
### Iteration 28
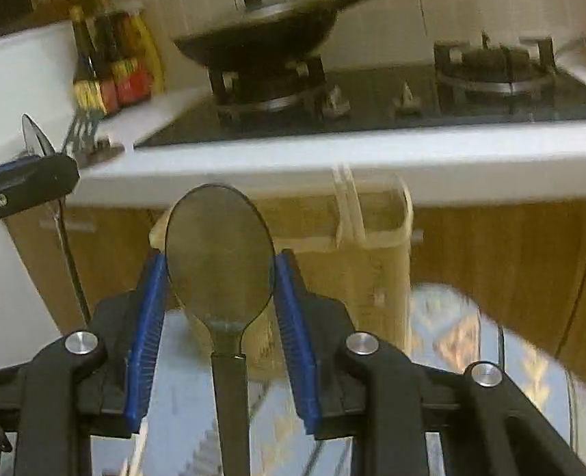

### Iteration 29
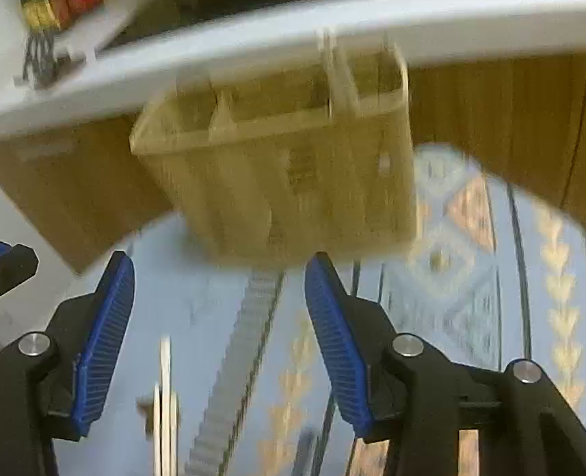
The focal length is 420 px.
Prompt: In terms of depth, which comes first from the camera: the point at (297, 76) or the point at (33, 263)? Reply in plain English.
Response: Comparing the point at (297, 76) and the point at (33, 263), the smaller distance from the camera belongs to the point at (33, 263).

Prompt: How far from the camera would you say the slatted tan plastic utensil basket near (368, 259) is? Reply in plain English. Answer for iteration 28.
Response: Relative to the camera, the slatted tan plastic utensil basket near (368, 259) sits at a depth of 0.263 m.

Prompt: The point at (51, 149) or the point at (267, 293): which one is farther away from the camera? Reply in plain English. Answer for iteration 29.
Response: Checking the point at (51, 149) against the point at (267, 293), the farther from the camera turns out to be the point at (51, 149).

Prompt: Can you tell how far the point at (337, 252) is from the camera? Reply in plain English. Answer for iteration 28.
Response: From where the picture was taken, the point at (337, 252) is about 0.262 m away.

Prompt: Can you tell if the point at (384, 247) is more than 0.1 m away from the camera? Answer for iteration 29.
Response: yep

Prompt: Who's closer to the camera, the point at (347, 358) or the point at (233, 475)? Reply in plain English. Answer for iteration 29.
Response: Between the point at (347, 358) and the point at (233, 475), the one closer to the camera is the point at (347, 358).

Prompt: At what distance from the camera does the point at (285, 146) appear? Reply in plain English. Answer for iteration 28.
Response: From where the picture was taken, the point at (285, 146) is about 0.516 m away.

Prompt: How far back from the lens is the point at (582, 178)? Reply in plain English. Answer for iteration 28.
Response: Judging by eye, the point at (582, 178) is 0.373 m from the camera.

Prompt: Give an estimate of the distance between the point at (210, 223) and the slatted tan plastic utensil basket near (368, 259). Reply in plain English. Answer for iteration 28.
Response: A straight line from the point at (210, 223) to the slatted tan plastic utensil basket near (368, 259) would be 0.157 m long.

